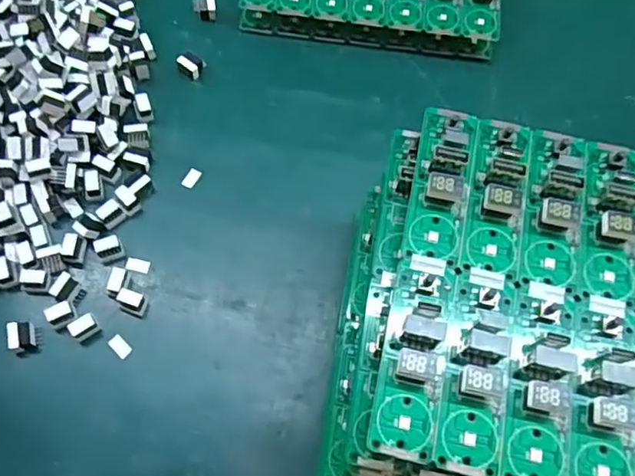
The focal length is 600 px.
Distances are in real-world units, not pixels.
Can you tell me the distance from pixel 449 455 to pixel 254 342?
0.391ft

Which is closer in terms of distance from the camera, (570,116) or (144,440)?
(144,440)

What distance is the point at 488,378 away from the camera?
0.677 feet

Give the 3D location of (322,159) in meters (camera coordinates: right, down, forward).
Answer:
(0.002, -0.043, 0.327)

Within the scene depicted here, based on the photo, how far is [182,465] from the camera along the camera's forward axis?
0.261 metres

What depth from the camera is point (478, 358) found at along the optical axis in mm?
208

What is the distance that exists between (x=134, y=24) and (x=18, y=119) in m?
0.091

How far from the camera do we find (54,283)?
0.923 feet

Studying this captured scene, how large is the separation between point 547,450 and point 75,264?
0.734ft

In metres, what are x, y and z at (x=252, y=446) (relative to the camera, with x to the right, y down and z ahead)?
(-0.030, 0.095, 0.267)

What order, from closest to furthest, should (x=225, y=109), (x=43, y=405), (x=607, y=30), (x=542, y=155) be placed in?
(x=542, y=155) → (x=43, y=405) → (x=225, y=109) → (x=607, y=30)

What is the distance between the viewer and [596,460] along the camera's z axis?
0.650 feet

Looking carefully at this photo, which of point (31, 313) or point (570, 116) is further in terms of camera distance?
point (570, 116)

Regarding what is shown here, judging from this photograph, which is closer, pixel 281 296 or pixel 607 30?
pixel 281 296

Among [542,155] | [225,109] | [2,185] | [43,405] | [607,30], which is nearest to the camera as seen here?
[542,155]

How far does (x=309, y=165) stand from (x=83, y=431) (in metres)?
0.175

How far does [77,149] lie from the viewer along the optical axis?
30.5 centimetres

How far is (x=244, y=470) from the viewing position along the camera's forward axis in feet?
0.863

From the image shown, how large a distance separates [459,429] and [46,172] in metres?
0.231

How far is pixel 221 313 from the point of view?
11.48 inches

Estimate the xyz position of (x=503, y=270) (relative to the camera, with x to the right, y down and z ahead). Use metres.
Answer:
(0.068, 0.012, 0.223)

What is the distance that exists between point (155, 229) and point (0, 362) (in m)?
0.098

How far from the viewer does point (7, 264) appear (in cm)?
28.3
